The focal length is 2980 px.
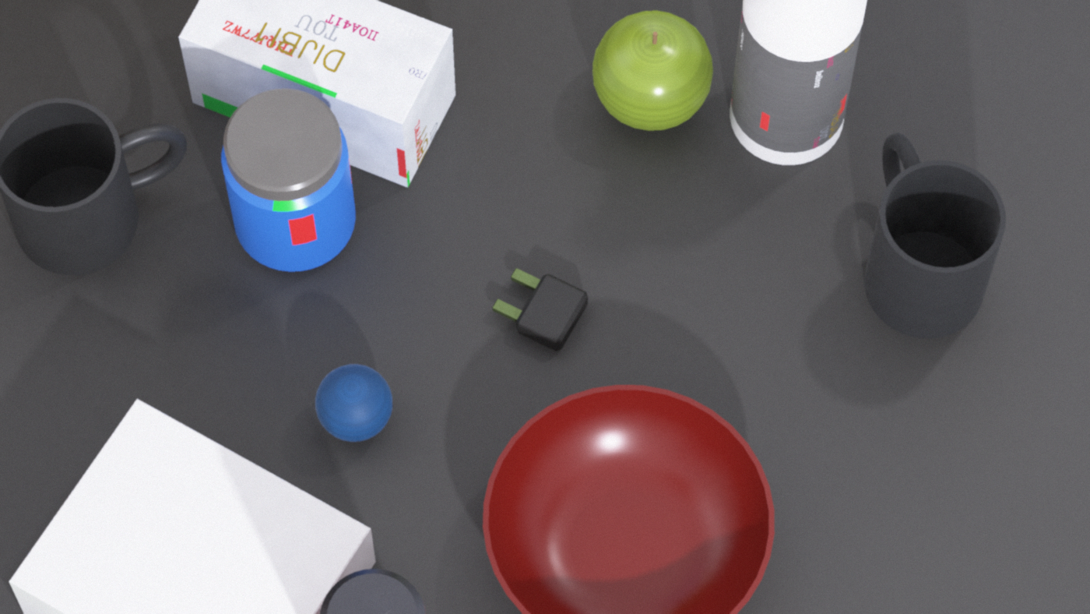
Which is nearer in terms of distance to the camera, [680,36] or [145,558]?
[145,558]

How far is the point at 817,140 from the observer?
5.634ft

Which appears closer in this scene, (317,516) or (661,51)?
(317,516)

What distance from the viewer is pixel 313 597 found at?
1.568m

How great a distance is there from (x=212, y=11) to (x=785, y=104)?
32.8 centimetres

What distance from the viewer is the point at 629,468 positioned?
1.650m

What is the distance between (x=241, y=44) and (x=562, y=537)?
0.331 metres

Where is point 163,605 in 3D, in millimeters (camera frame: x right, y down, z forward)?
(-200, 157, 1566)

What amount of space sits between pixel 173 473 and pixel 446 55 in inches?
11.43

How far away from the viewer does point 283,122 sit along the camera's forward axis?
64.32 inches

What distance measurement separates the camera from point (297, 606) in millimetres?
1566

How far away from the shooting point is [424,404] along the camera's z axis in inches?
65.84

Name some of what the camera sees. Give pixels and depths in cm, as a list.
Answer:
- ball (353, 403): 162.8 cm
- jar (288, 180): 161.9 cm

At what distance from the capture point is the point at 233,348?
1687 mm

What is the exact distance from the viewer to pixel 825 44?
1.615 metres

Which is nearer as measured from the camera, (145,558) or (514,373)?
(145,558)

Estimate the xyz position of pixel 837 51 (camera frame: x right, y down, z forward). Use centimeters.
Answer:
(16.0, -13.9, 162.9)

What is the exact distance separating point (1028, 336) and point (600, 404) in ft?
0.828
